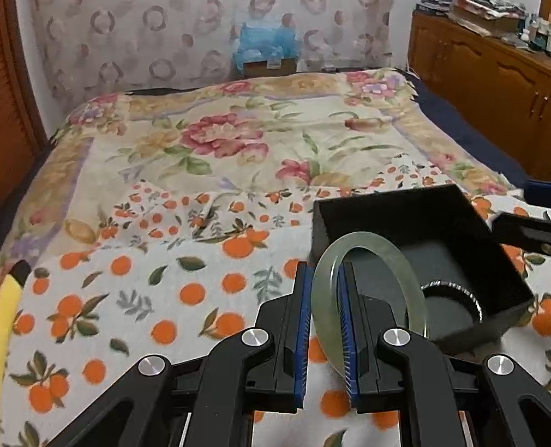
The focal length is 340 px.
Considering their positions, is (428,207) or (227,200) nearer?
(428,207)

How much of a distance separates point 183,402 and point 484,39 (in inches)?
72.10

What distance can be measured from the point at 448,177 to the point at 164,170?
2.500ft

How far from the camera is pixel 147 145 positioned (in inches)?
38.74

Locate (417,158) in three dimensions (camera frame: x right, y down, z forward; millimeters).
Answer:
(391, -177, 861)

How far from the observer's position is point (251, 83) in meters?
1.25

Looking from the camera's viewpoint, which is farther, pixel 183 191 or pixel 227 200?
pixel 183 191

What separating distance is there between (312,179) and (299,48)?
1.38 metres

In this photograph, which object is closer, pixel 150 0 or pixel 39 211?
pixel 39 211

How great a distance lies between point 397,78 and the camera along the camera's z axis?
4.122ft

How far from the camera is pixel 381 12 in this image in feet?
5.55

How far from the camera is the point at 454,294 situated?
0.779ft

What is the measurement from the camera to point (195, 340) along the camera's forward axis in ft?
0.77

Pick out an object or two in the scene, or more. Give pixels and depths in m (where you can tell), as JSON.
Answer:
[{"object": "silver bangle", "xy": [451, 284]}, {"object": "black open box", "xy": [397, 216], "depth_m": 0.267}, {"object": "pale green jade bangle", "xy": [364, 241]}, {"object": "orange-print cloth", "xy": [162, 309], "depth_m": 0.253}, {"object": "wooden cabinet", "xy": [517, 102], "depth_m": 1.166}]

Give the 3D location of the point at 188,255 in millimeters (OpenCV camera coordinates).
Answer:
(-76, 29, 287)

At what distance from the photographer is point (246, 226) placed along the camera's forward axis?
682 millimetres

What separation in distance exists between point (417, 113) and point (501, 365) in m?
1.19

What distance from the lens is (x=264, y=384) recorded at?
0.07 metres
